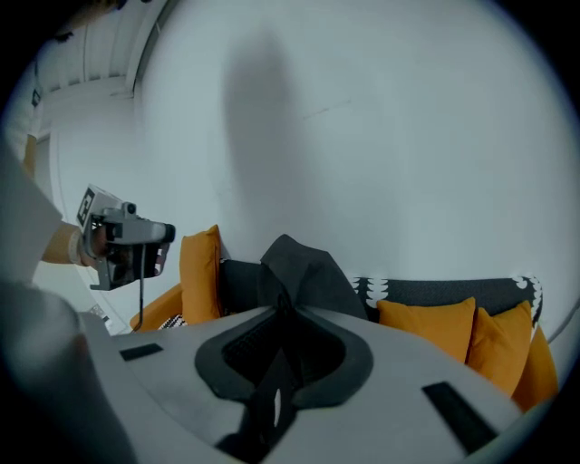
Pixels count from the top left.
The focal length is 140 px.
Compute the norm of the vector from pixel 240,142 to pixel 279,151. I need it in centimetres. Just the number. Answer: 14.3
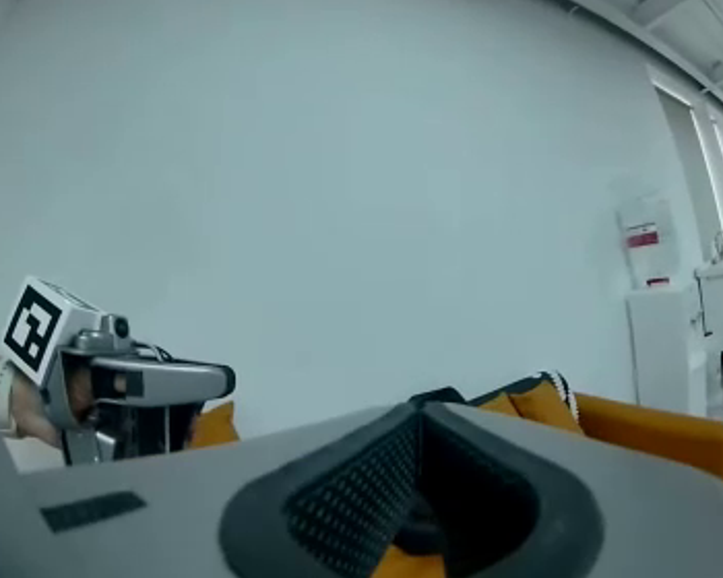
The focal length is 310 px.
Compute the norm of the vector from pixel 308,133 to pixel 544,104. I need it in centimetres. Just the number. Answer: 111.5
